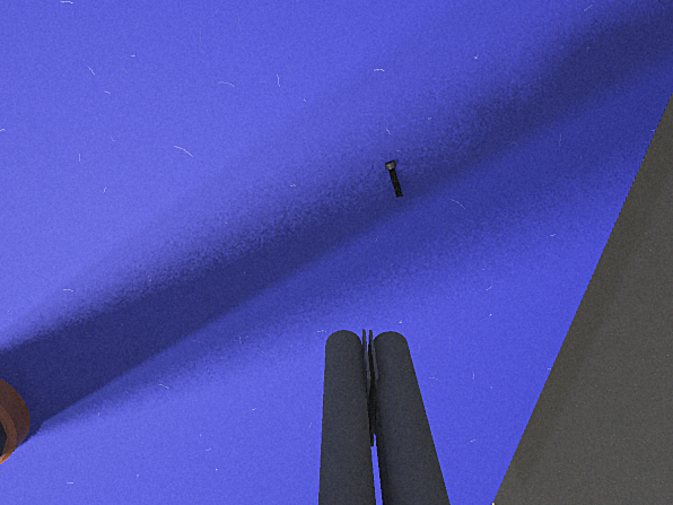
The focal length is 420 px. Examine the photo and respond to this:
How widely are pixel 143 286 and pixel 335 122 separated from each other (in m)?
0.185

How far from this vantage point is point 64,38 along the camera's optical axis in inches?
9.86

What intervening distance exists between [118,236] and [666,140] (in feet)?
2.689

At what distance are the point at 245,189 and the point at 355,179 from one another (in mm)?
77

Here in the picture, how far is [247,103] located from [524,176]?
7.71 inches

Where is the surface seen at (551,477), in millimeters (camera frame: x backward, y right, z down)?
(-821, 415, 434)

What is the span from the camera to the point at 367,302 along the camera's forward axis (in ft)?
1.053

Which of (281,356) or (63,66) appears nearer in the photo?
(63,66)

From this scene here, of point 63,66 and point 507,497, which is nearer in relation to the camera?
point 63,66

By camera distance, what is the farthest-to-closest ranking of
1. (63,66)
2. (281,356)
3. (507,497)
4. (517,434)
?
(507,497), (517,434), (281,356), (63,66)

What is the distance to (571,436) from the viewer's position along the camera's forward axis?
786mm

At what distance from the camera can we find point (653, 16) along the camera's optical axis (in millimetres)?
261

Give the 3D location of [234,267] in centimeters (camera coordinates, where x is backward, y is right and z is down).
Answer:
(-30.7, -7.6, 1.1)

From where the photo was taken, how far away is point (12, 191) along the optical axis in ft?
0.921

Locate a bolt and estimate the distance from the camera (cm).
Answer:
(394, 177), 28.3 cm

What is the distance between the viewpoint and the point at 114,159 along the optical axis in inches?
10.88

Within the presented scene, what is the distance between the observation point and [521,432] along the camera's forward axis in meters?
0.371

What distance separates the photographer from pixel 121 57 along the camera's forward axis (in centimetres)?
25.5
